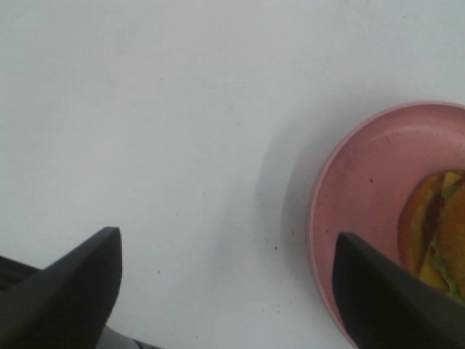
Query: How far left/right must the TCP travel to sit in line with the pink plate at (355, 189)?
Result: Right: 0.098 m.
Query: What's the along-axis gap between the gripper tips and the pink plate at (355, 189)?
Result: 0.151 m.
